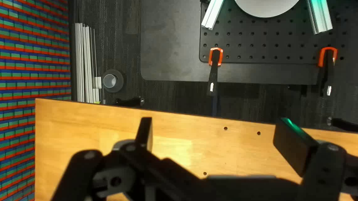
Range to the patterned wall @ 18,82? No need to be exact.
39 inches

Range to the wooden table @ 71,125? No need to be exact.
26 inches

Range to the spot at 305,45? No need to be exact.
20 inches

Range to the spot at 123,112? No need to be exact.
25 inches

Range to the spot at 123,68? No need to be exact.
56 inches

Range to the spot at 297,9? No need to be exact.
20 inches

